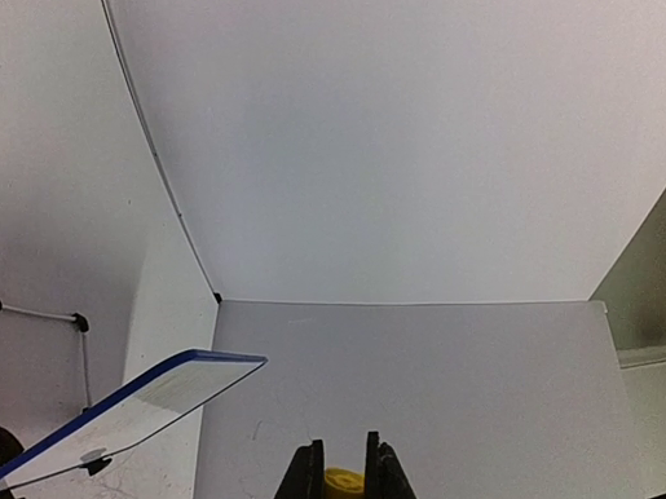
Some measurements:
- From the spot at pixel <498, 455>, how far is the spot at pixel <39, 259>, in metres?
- 0.883 metres
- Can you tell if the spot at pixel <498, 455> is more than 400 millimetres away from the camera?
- yes
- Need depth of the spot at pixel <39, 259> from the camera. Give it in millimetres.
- 349 millimetres
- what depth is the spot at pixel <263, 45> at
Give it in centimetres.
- 50.9 centimetres
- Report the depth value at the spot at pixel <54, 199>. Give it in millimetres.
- 371 millimetres
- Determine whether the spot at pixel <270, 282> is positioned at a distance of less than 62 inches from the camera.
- yes
